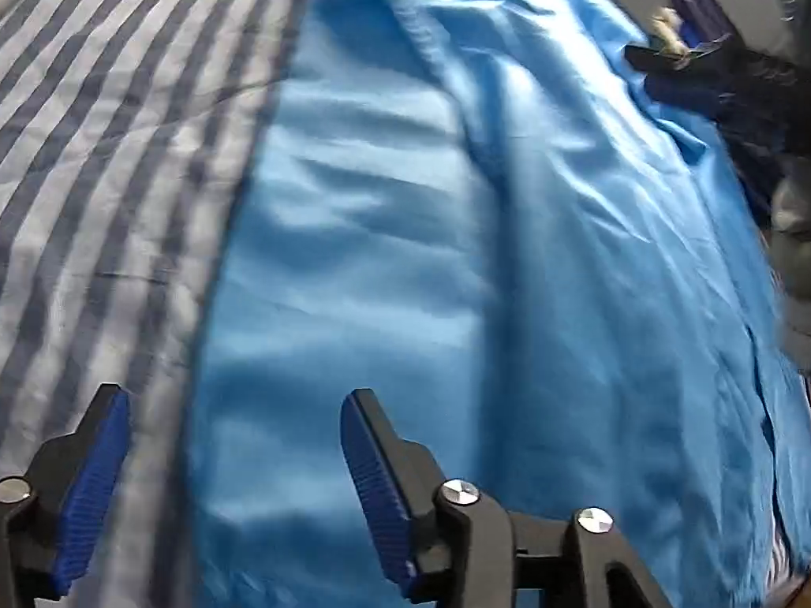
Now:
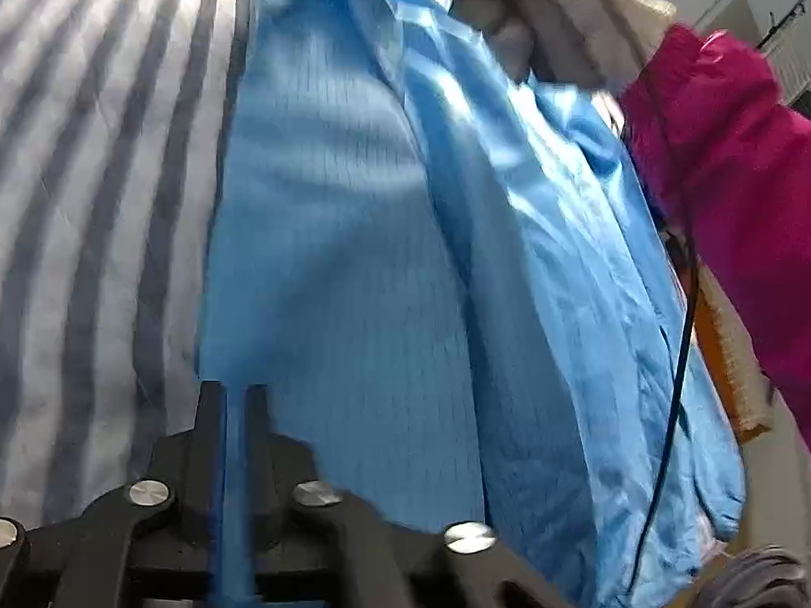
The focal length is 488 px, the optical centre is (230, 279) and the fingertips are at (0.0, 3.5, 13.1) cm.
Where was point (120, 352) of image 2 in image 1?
[136, 289]
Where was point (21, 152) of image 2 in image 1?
[76, 135]
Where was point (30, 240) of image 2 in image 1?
[77, 203]
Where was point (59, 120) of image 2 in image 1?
[110, 108]
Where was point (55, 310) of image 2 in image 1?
[89, 255]
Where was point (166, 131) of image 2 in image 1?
[206, 115]
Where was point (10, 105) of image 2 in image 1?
[70, 97]
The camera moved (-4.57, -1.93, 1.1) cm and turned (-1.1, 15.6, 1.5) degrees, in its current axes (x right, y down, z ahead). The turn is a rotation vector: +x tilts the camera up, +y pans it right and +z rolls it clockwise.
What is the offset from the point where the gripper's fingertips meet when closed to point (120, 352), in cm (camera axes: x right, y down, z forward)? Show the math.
Match in image 1: (136, 289)
Lens distortion: small
With the camera's turn undone = (136, 289) rotated by (1.1, -15.6, -1.5) degrees = (-13, 285)
Disparity in x = -13 - 120 = -133 px
Pixels from centre = -13 - 230 = -243 px
Depth = (focal length × move right - pixels from centre × move ahead) / disparity = (488 × (-4.57) - (-243) × 1.1) / (-133) = (-2230.16 - (-267.3)) / (-133) = -1962.86 / (-133) = 14.8 cm
Right of the camera = (x - centre x) × depth / focal length = (120 - 230) × 14.8 / 488 = -3.3 cm
Down from the camera = (y - centre y) × depth / focal length = (352 - 279) × 14.8 / 488 = 2.2 cm
Offset = (right, down, depth) - fingertips = (-3.3, 2.2, 14.8) - (0.0, 3.5, 13.1) = (-3.3, -1.3, 1.7) cm
Is that point where the fingertips would close? no
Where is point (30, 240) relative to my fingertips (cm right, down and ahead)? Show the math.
Match in image 1: (77, 203)
Lens distortion: small
With the camera's turn undone = (77, 203) rotated by (1.1, -15.6, -1.5) degrees = (-90, 189)
Disparity in x = -90 - 30 = -120 px
Pixels from centre = -90 - 230 = -320 px
Depth = (focal length × move right - pixels from centre × move ahead) / disparity = (488 × (-4.57) - (-320) × 1.1) / (-120) = (-2230.16 - (-352)) / (-120) = -1878.16 / (-120) = 15.7 cm
Right of the camera ≈ -6.9 cm
Down from the camera ≈ -1.3 cm
Offset = (right, down, depth) - fingertips = (-6.9, -1.3, 15.7) - (0.0, 3.5, 13.1) = (-6.9, -4.8, 2.6) cm
Is that point where the fingertips would close? no
